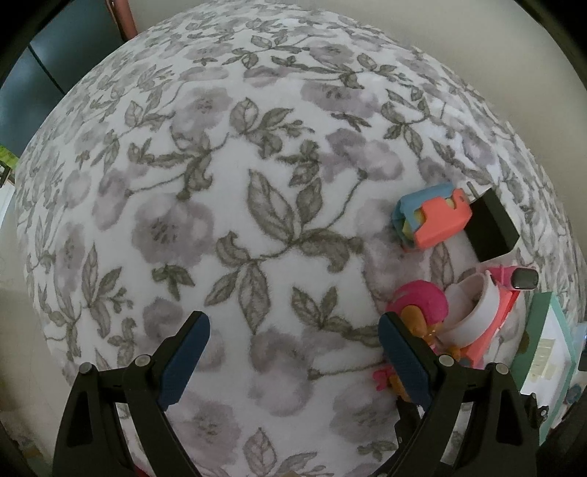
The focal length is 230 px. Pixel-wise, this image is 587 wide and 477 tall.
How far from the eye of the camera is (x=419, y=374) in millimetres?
66

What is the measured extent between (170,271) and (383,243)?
0.490 feet

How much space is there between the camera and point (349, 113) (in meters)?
0.17

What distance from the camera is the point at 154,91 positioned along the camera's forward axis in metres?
0.18

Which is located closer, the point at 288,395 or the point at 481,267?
the point at 288,395

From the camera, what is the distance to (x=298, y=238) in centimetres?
14.7

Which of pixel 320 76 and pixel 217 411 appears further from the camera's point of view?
pixel 320 76

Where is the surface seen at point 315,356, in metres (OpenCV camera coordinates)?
(0.014, 0.066, 0.132)

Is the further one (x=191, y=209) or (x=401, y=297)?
(x=191, y=209)

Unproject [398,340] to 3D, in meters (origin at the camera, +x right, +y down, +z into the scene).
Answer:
(0.047, 0.039, 0.087)

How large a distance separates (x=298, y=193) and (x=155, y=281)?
4.71 inches

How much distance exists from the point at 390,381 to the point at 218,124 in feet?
0.78

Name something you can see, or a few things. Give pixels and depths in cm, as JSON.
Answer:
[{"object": "toy dog", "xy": [418, 312], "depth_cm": 10.7}]

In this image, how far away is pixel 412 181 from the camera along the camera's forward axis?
0.16m

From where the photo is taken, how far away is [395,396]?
12.7 cm

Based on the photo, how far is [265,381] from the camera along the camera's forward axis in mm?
127

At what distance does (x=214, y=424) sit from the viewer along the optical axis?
0.12 metres

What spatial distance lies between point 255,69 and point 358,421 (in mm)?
340
